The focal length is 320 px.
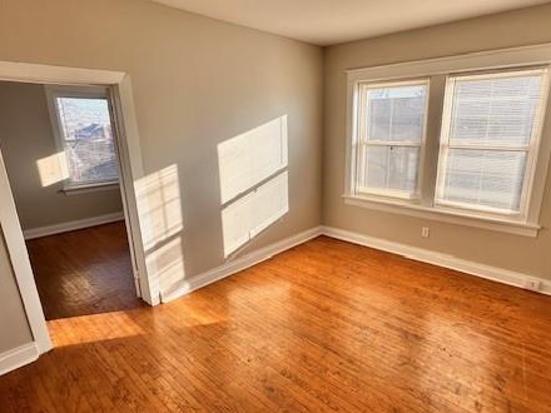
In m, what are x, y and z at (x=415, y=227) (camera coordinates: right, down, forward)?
(1.64, 0.24, 3.64)

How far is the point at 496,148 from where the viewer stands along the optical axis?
2.90m

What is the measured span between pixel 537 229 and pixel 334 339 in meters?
2.14

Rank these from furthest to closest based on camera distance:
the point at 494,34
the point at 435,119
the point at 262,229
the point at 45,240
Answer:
the point at 45,240
the point at 262,229
the point at 435,119
the point at 494,34

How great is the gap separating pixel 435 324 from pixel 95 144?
216 inches

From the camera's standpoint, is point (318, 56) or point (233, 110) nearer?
point (233, 110)

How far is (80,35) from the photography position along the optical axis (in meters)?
2.31

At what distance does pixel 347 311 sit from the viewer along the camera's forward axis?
2.74 metres

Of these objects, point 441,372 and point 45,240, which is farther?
point 45,240

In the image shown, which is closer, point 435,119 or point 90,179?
point 435,119

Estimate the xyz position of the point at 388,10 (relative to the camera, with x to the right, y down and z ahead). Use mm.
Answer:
(979, -1674, 2684)

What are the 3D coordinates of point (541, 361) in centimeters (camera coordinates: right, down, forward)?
(180, 104, 204)

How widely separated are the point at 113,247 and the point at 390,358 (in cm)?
386

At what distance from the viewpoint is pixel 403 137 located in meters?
3.59

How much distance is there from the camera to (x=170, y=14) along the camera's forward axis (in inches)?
106

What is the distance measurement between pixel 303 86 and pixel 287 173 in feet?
3.52

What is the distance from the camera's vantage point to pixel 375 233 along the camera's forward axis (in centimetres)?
404

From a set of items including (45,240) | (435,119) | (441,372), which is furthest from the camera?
(45,240)

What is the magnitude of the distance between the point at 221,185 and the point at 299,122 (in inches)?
53.8

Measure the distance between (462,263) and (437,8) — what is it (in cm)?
247

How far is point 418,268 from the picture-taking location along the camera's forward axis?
11.3ft

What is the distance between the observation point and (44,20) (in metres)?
2.15

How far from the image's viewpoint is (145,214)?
281cm
